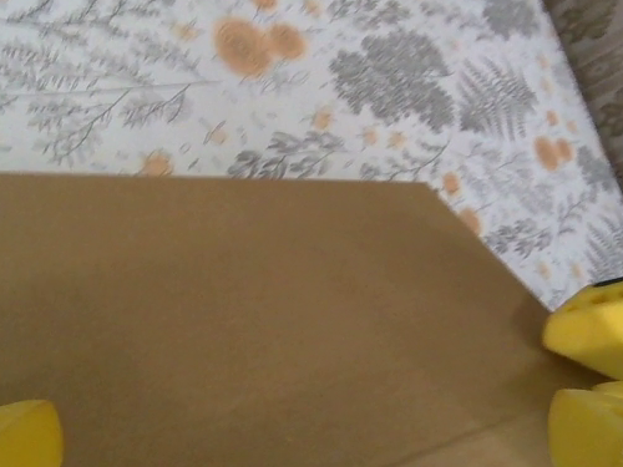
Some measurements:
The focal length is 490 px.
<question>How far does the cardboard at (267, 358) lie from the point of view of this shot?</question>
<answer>179 millimeters</answer>
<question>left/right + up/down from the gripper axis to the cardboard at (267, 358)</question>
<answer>left: 11 millimeters, down: 45 millimeters</answer>
